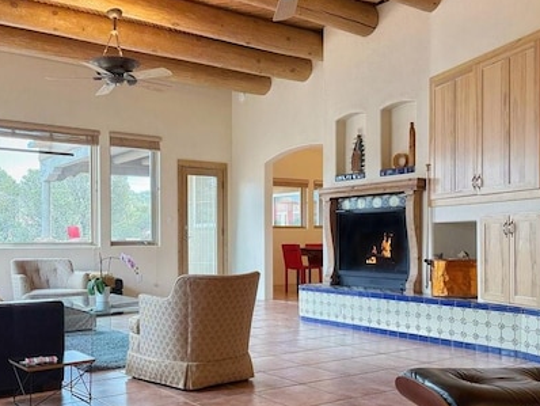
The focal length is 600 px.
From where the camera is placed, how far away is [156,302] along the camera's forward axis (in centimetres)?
409

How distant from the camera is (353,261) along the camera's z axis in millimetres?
7574

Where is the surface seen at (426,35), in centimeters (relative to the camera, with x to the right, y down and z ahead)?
(165, -176, 671)

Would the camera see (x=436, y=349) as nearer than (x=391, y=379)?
No

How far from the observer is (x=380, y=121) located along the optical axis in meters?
7.20

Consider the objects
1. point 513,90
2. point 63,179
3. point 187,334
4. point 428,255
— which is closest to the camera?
point 187,334

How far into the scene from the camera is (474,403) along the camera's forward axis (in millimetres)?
2333

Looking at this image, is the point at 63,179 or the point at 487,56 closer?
the point at 487,56

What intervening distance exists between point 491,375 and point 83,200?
716 centimetres

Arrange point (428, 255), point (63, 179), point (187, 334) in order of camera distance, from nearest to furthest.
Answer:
point (187, 334)
point (428, 255)
point (63, 179)

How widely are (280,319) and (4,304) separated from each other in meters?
4.31

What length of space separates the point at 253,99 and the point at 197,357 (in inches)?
264

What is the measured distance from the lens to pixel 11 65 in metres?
8.12

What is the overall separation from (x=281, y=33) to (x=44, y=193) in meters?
3.98

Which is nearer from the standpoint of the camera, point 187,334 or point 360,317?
point 187,334

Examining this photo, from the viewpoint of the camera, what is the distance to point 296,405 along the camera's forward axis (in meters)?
3.70

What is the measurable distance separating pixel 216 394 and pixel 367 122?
172 inches

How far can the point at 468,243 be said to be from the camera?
263 inches

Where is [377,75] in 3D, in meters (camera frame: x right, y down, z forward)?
(1.24, -1.47, 7.26)

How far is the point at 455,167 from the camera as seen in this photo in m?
6.15

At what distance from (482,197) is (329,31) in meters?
3.31

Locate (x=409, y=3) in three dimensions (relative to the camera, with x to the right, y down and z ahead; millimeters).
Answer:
(1377, -1992, 6342)

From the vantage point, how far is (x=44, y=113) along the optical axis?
8.39 metres
